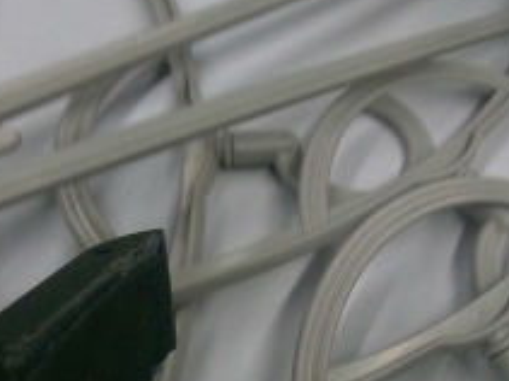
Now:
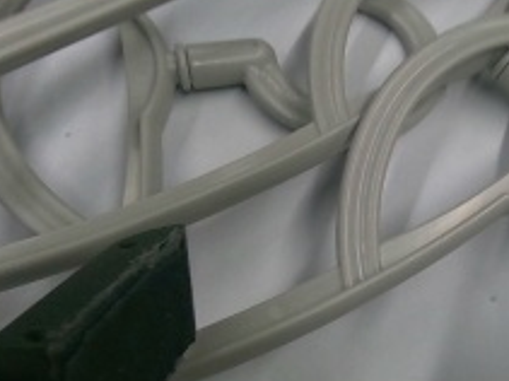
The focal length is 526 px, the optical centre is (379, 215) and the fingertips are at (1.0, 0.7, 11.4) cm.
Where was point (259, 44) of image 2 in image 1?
[289, 135]
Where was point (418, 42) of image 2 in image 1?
[409, 141]
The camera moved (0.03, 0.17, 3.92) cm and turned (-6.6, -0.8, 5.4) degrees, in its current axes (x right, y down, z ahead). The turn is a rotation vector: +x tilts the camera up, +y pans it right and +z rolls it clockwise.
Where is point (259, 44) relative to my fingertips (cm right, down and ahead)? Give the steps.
Match in image 1: (289, 135)
Lens distortion: small
With the camera's turn undone = (289, 135) rotated by (6.6, 0.8, -5.4) degrees = (284, 81)
Parallax in y = 81 − 44 = 37 px
Pixels from centre = 81 − 215 = -134 px
Depth = (focal length × move down − pixels from centre × move ahead) / parallax = (526 × 0.17 − (-134) × 3.92) / 37 = (89.42 − (-525.28)) / 37 = 614.7 / 37 = 16.6 cm
Right of the camera = (x − centre x) × depth / focal length = (259 − 379) × 16.6 / 526 = -3.8 cm
Down from the camera = (y − centre y) × depth / focal length = (44 − 215) × 16.6 / 526 = -5.4 cm
From the fingertips = (right, down, depth) − fingertips = (-3.8, -5.4, 16.6) − (1.0, 0.7, 11.4) = (-4.8, -6.1, 5.2) cm
Between the fingers? no
